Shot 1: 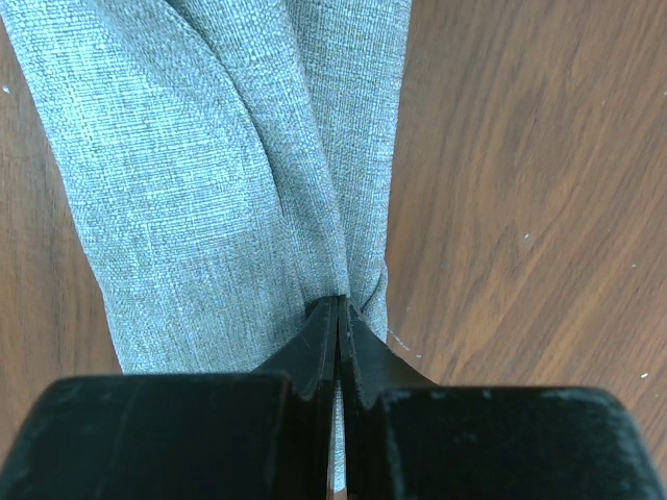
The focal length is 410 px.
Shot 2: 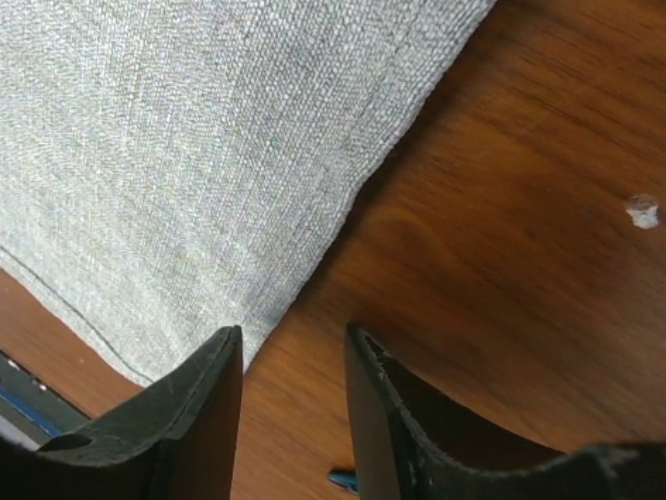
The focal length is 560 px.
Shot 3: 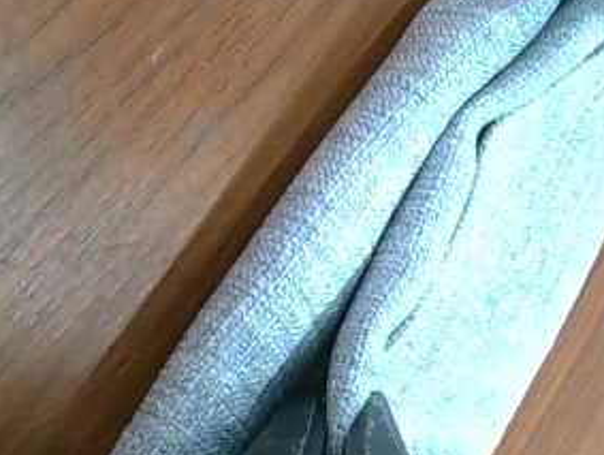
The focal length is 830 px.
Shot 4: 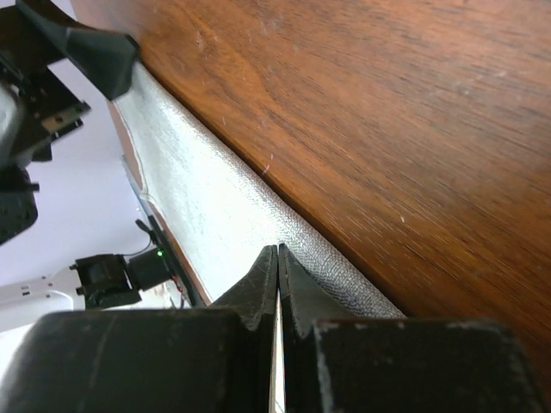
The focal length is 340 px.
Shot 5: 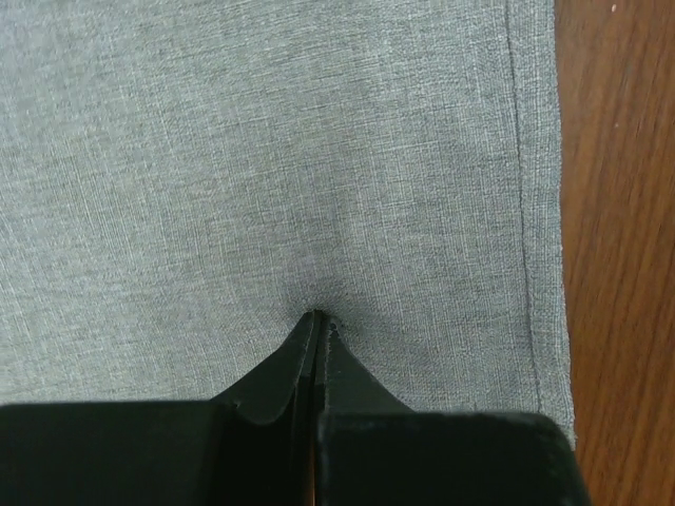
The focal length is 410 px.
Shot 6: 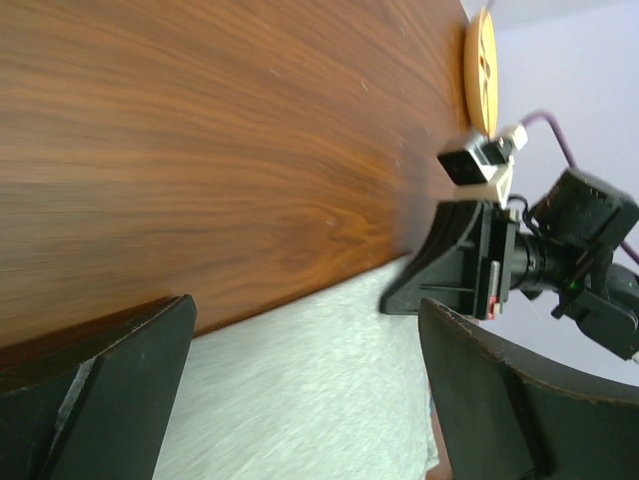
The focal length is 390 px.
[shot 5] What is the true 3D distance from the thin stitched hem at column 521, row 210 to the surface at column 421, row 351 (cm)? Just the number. 5.9
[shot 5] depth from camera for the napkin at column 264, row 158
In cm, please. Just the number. 13.7
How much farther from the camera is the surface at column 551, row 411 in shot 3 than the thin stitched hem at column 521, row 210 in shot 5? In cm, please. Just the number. 10.3
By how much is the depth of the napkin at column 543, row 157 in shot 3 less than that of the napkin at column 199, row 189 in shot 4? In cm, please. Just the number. 7.7
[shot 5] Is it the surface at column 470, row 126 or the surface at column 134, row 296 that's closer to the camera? surface at column 470, row 126
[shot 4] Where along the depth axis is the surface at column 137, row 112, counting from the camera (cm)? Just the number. 33.2
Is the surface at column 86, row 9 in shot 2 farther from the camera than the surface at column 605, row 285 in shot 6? no
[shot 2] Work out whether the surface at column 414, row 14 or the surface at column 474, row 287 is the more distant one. surface at column 474, row 287
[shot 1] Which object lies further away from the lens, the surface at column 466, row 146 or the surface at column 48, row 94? surface at column 466, row 146
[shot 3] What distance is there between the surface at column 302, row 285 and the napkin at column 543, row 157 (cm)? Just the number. 6.3
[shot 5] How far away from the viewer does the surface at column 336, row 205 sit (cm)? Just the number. 13.9
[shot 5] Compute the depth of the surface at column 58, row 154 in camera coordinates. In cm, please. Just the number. 14.2
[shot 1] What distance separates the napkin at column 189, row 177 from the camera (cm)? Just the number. 11.4
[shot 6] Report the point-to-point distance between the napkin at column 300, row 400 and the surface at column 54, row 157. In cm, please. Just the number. 16.8
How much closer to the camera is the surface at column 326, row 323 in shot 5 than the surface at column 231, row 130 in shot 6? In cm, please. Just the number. 4.1
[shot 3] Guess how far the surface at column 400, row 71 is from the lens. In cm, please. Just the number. 14.4
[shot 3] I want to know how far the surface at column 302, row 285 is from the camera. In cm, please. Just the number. 13.0
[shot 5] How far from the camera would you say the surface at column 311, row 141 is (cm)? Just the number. 13.5
